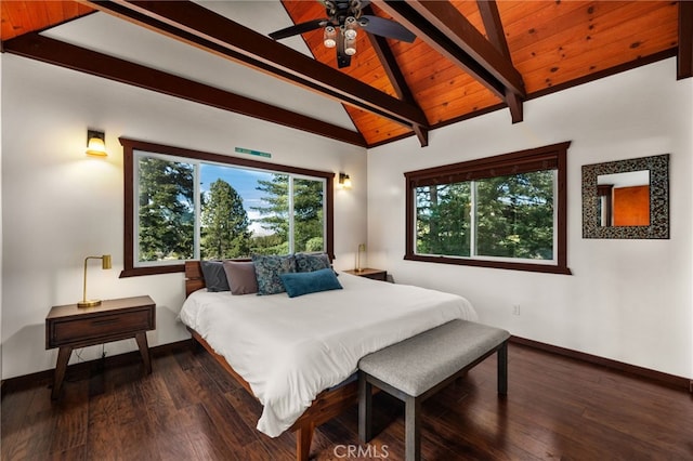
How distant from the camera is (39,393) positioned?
7.86 ft

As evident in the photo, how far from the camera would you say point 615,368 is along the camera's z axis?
2801 mm

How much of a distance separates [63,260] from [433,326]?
134 inches

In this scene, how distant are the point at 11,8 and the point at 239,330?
306cm

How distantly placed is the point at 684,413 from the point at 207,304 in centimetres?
388

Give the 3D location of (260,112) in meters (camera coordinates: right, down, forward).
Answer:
(-1.14, -1.58, 3.89)

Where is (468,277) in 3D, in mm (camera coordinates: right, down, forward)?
(1643, 635, 3945)

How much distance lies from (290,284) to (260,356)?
1210 mm

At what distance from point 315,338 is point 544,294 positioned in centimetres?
279

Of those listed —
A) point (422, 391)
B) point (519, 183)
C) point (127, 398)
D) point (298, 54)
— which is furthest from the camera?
point (519, 183)

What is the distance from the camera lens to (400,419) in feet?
6.89

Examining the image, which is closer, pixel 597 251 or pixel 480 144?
pixel 597 251

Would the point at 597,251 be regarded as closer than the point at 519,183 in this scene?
Yes

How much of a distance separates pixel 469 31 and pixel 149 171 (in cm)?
341

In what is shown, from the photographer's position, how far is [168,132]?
3.27 metres

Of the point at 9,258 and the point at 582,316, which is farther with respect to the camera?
the point at 582,316

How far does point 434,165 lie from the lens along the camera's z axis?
4.35 metres

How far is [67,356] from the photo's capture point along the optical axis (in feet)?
7.71

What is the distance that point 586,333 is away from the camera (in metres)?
2.98

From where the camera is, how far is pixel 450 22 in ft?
7.23

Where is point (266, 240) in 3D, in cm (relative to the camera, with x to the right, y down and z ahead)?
(-112, 15, 412)

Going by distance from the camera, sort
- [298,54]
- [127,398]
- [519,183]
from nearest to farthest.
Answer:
[127,398], [298,54], [519,183]

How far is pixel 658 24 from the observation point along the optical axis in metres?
2.49
